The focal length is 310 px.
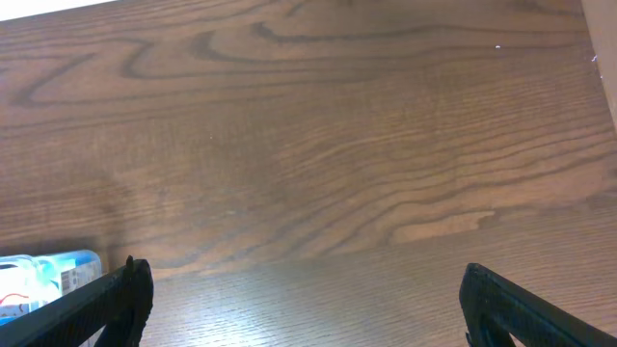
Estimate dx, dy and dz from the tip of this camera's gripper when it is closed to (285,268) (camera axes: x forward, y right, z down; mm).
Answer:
(259, -22, 74)

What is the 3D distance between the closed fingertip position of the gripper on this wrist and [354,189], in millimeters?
269

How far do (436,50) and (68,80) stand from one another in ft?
1.474

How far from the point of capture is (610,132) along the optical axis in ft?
1.147

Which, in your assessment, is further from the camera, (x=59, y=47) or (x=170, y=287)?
(x=59, y=47)

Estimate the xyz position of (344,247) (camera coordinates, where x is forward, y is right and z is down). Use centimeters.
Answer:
(35.3, 4.4, 8.5)

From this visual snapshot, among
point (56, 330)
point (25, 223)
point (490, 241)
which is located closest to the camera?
point (56, 330)

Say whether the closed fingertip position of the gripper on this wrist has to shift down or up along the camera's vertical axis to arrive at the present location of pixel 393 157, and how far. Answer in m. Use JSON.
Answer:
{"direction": "up", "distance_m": 0.052}

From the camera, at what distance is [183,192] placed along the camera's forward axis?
367 millimetres

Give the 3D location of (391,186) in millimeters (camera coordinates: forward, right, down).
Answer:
(356, 98, 16)

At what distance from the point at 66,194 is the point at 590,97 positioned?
2.047 feet

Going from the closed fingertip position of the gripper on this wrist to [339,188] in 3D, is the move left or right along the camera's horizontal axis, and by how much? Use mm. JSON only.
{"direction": "right", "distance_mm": 39}

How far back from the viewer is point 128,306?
3.26 inches

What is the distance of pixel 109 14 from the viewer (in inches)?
15.34

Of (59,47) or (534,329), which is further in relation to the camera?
(59,47)

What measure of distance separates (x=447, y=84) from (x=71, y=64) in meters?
0.459

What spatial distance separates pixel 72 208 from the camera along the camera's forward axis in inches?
14.61

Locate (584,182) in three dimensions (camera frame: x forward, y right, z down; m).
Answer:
(0.346, 0.312, 0.012)

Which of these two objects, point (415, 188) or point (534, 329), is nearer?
point (534, 329)

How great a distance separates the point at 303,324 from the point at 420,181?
0.682 feet

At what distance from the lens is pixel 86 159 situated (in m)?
0.375

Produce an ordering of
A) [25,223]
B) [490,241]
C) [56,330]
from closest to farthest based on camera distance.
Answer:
1. [56,330]
2. [490,241]
3. [25,223]

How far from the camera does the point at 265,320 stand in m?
0.350

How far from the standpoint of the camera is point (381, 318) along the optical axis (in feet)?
1.130

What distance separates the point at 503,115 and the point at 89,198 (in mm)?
497

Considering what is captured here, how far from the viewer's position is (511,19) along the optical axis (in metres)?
0.366

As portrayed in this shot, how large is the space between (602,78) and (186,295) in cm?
53.6
